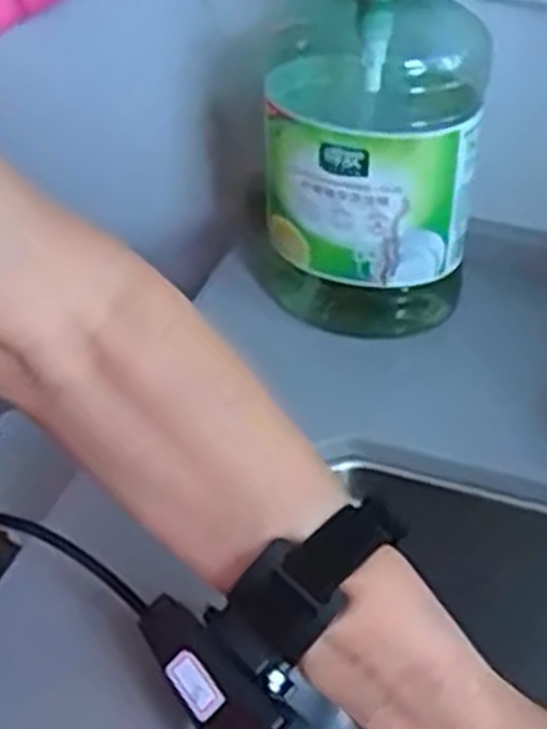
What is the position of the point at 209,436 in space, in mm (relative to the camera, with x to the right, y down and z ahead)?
(-24, 27, 371)

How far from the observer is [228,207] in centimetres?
66.3

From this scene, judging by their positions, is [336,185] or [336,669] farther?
[336,185]

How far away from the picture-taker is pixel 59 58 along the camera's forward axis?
66.6cm

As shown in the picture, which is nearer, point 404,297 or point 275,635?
point 275,635

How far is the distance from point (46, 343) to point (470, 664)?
0.632ft

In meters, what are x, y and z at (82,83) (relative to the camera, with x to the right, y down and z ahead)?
(-0.131, -0.193, 0.670)

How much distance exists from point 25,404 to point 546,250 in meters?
0.35

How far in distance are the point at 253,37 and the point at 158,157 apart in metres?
0.12

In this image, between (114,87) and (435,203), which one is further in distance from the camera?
(114,87)

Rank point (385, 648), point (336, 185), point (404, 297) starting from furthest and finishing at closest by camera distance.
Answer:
point (404, 297)
point (336, 185)
point (385, 648)

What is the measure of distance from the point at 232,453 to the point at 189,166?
0.34 m

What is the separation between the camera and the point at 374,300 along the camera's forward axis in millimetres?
576

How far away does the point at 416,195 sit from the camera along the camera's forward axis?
512 millimetres

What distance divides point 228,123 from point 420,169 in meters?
0.18

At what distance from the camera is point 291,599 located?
359 millimetres

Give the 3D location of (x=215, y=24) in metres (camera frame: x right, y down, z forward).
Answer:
(-0.037, -0.212, 0.600)

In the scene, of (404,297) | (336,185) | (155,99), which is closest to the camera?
(336,185)

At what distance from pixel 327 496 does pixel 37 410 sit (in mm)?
118

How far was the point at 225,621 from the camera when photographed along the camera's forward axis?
38.5cm

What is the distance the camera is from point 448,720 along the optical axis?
34.2 cm

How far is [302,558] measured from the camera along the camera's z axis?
0.37 metres

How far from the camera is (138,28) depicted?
632 mm
